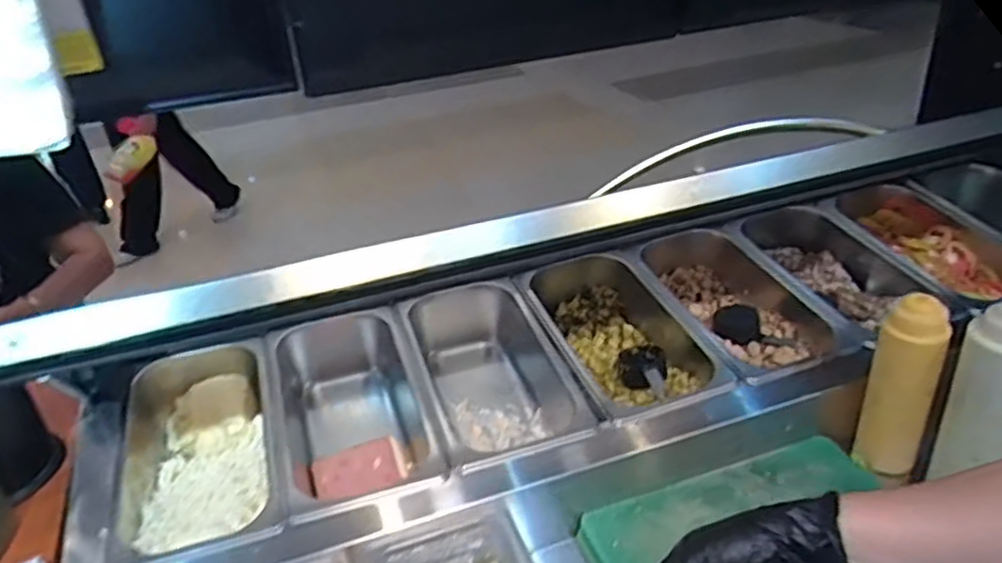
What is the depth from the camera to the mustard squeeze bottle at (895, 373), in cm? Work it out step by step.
Opposite edges: (926, 293), (876, 474)
Physical size across the line of sight ~ 21.2 cm
Size in the image = sqrt((926 - 876)**2 + (474 - 293)**2) = 188 px
Focal length ~ 750 px
Distance from the camera = focal length * physical size / size in the image = 750 * 21.2 / 188 = 84.6 cm
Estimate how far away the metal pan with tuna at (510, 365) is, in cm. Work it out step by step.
Opposite edges: (466, 284), (530, 454)
Physical size across the line of sight ~ 23.4 cm
Size in the image = sqrt((530 - 466)**2 + (454 - 284)**2) = 182 px
Distance from the camera = focal length * physical size / size in the image = 750 * 23.4 / 182 = 96.4 cm
